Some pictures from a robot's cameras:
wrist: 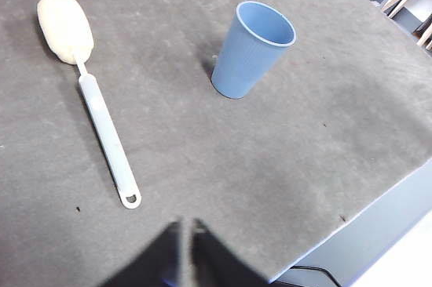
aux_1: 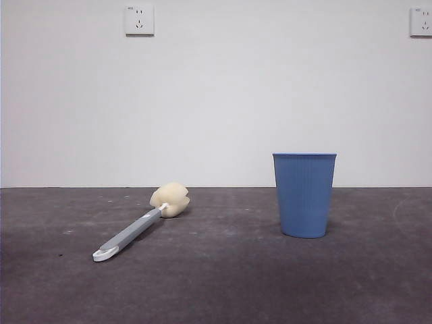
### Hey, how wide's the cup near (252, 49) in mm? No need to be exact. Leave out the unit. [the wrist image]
72

